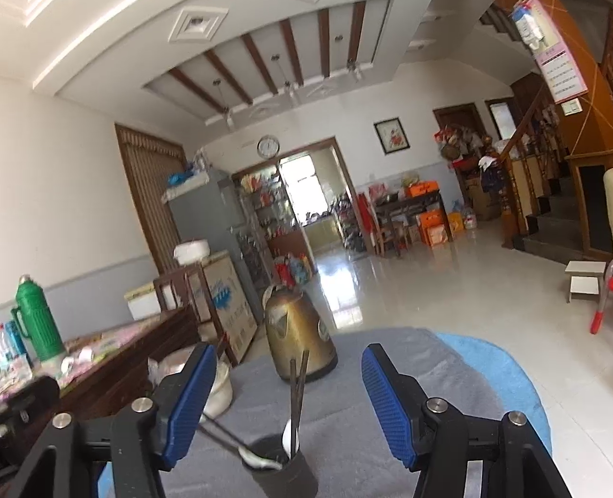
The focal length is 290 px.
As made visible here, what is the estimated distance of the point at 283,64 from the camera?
9.838ft

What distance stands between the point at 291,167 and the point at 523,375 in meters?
4.783

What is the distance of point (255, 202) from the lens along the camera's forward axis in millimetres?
4756

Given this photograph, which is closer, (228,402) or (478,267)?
(228,402)

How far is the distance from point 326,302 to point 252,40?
280.2 centimetres

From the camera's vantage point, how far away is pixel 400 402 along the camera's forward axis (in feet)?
0.252

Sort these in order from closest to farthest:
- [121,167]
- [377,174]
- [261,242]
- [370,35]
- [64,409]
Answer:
[64,409] → [121,167] → [370,35] → [261,242] → [377,174]

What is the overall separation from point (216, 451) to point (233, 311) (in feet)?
6.606

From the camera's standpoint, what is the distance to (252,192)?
4.744 meters

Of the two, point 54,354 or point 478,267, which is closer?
point 54,354

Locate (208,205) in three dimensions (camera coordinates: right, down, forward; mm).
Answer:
(-1021, -472, 2954)

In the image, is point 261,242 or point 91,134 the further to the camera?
point 261,242

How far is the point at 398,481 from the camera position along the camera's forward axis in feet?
0.949

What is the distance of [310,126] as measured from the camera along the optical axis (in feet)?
14.544

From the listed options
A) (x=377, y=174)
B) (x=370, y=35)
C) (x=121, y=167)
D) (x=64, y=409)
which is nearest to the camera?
(x=64, y=409)

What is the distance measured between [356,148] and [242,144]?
1844mm

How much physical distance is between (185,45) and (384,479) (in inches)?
110.53

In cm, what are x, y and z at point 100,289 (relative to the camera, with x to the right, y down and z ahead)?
(-145.7, 26.2, 169.4)

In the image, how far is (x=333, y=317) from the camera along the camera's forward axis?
2.615 meters

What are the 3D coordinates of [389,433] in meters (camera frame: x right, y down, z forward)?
(0.028, 0.058, 0.077)

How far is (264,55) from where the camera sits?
2676 mm

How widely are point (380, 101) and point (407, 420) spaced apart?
5028 millimetres

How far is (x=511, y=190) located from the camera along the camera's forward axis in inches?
94.52
